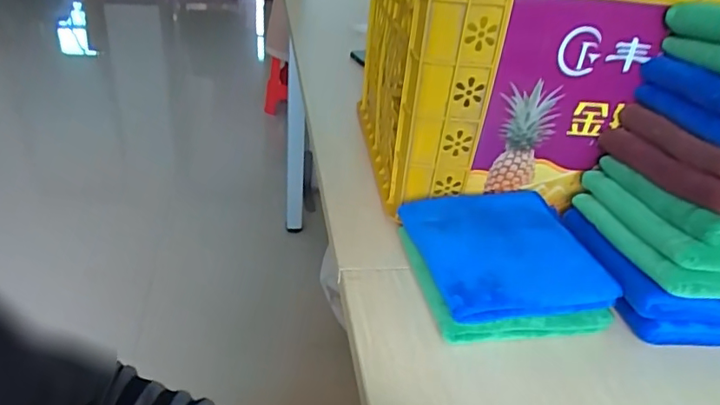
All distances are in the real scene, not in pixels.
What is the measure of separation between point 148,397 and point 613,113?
1.784 feet

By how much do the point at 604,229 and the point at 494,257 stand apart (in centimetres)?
15.8

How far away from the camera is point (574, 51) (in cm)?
57.5

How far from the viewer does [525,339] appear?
0.51 metres

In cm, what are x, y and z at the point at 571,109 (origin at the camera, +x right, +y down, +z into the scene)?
(23.5, -10.2, 61.4)

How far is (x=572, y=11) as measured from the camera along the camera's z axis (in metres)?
0.61

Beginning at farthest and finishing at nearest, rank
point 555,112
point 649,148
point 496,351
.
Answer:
point 555,112, point 649,148, point 496,351

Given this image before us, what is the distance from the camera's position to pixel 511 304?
0.48m

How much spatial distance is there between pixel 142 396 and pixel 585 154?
527mm

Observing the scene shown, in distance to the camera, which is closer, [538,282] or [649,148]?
[538,282]

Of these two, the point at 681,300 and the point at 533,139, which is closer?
the point at 681,300

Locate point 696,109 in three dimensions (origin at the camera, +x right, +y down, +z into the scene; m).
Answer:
(0.322, -0.088, 0.531)

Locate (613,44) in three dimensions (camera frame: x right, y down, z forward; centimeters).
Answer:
(26.6, -16.5, 58.3)

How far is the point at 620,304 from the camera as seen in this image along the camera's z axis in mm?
529

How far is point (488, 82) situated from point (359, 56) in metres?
0.73

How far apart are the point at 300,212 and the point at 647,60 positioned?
5.503 ft

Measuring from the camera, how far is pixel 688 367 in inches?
20.21

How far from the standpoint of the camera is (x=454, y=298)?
482 mm

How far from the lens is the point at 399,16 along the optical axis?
676 mm

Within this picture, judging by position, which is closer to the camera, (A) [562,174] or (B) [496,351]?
(B) [496,351]

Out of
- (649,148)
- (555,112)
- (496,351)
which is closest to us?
(496,351)

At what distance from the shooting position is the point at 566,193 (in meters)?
0.66

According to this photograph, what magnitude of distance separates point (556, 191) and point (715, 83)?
199 millimetres
